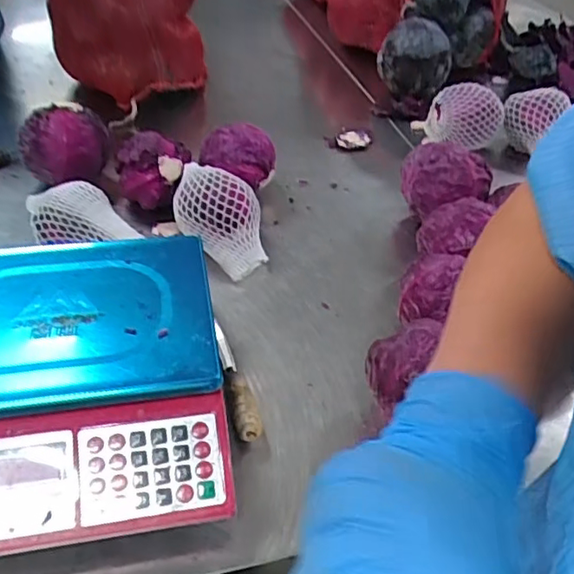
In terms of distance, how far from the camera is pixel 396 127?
1.211 metres

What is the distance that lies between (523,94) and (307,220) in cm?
45.7

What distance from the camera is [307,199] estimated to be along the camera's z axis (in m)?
0.953

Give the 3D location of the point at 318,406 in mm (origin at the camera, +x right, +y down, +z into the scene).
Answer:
(34, 129, 642)

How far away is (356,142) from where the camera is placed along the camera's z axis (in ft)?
3.660

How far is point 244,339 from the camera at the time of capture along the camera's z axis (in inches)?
28.02

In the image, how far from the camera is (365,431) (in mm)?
617

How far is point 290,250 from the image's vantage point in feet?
2.840

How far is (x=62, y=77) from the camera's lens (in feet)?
4.229

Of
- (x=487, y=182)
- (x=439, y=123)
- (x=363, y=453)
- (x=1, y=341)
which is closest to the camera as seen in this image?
(x=363, y=453)

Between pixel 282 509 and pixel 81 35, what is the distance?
0.987m

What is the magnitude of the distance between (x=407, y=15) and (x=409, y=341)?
37.65 inches

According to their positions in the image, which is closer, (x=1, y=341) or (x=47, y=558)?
(x=47, y=558)

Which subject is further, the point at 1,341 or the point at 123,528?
the point at 1,341

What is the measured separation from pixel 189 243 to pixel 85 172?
34.7cm

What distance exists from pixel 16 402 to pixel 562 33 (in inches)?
54.50

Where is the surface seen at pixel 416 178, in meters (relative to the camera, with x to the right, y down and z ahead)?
(0.187, -0.157, 0.857)

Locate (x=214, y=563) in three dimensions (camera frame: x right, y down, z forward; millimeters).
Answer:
(-62, 238, 512)

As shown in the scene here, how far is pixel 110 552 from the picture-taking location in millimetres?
504

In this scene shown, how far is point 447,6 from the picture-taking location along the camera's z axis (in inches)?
48.36

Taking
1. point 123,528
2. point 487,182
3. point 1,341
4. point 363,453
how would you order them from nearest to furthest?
point 363,453
point 123,528
point 1,341
point 487,182

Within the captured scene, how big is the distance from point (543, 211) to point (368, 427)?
354 millimetres

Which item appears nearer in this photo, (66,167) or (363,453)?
(363,453)
